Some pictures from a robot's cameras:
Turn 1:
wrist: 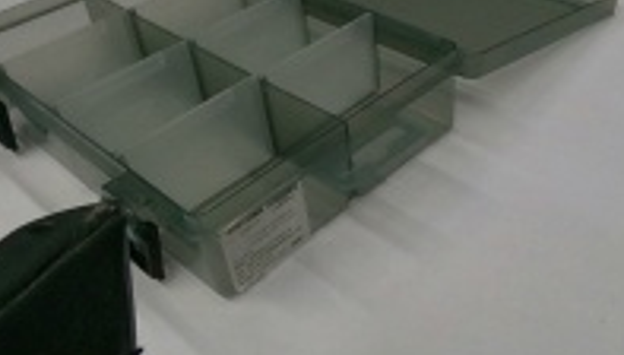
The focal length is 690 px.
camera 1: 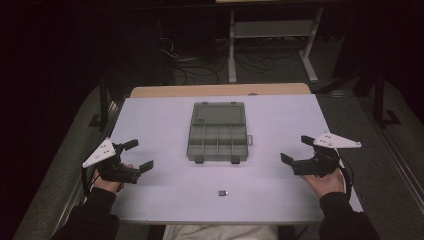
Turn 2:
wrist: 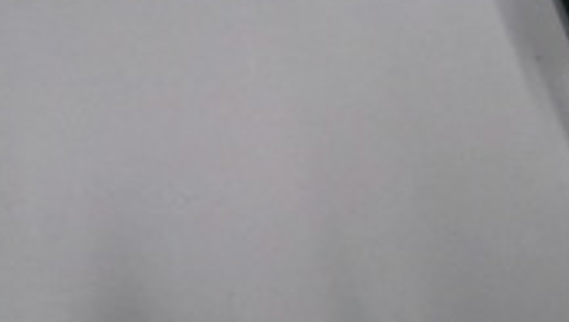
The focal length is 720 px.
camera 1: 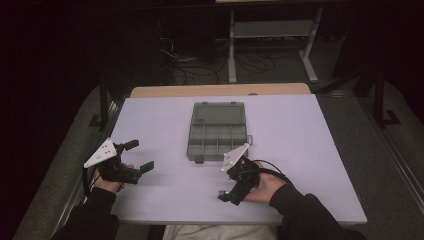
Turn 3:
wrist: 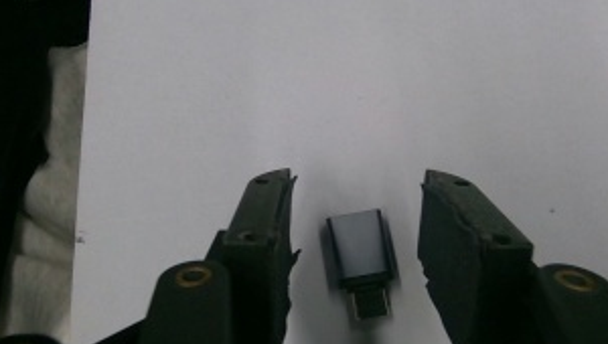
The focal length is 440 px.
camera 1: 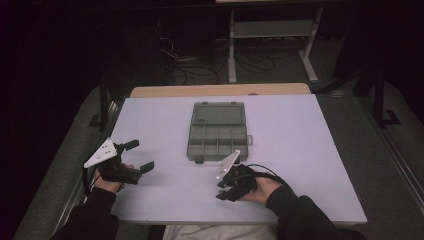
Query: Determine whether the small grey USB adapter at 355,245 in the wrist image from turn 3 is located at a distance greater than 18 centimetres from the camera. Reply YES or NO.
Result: NO
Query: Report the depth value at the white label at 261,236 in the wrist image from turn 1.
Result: Estimated at 24 centimetres.
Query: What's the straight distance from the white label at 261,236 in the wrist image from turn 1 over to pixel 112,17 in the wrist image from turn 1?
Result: Roughly 15 centimetres.
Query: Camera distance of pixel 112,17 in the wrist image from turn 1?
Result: I'd say 33 centimetres.
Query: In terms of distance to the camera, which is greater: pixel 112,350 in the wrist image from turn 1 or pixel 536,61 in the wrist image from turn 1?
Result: Pixel 536,61 in the wrist image from turn 1 sits farther back.
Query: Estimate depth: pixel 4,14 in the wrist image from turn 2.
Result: Close to 18 centimetres.
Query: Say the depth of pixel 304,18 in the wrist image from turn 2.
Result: About 18 centimetres.
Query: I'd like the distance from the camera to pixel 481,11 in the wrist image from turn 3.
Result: It's roughly 13 centimetres from the lens.
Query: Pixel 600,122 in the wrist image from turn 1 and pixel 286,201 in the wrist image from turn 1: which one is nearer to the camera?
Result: It looks like pixel 286,201 in the wrist image from turn 1 is nearer.
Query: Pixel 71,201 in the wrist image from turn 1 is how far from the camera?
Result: About 30 centimetres from the camera.
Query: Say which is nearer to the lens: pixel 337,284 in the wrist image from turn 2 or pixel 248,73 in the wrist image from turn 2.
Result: Pixel 337,284 in the wrist image from turn 2 sits closer.
